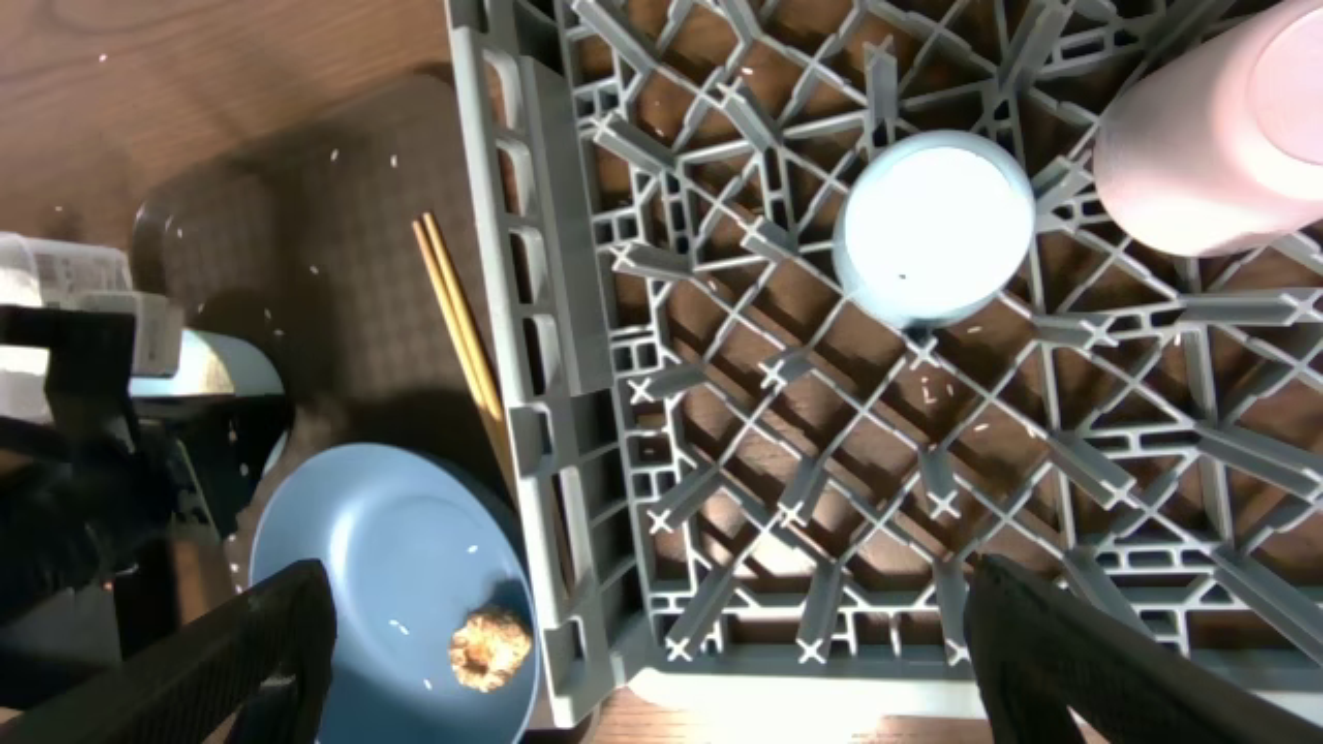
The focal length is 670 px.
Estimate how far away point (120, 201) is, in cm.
49.2
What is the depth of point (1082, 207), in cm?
27.8
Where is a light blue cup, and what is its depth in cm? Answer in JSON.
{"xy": [935, 224], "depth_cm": 21.0}
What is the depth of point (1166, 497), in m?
0.269
